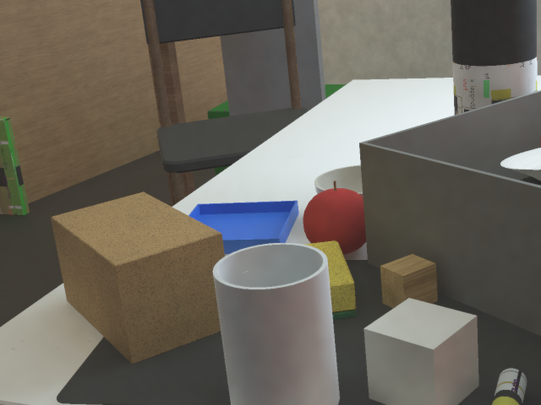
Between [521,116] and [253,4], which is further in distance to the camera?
[253,4]

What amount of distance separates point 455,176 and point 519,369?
162mm

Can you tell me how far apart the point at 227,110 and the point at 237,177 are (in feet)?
7.120

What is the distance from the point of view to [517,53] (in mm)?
875

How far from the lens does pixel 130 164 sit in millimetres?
3817

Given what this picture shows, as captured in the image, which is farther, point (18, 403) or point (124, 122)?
point (124, 122)

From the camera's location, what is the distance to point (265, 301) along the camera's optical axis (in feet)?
1.761

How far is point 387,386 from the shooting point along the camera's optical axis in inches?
22.76

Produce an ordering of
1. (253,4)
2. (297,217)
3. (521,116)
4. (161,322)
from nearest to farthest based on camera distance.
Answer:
(161,322)
(521,116)
(297,217)
(253,4)

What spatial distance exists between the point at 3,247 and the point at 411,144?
2.407m

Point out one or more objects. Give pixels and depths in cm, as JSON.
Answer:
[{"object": "mug", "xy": [277, 326], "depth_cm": 54.2}, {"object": "tray", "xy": [248, 222], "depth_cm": 95.3}]

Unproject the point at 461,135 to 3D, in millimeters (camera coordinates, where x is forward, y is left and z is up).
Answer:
(845, -190, 67)

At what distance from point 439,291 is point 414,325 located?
17.3 cm

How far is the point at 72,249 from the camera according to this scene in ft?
2.427

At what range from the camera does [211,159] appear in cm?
206.3

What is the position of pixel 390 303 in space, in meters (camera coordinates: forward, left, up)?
(0.723, -0.102, -0.086)

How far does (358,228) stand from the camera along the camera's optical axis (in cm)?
81.3

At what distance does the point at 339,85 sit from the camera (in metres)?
3.504
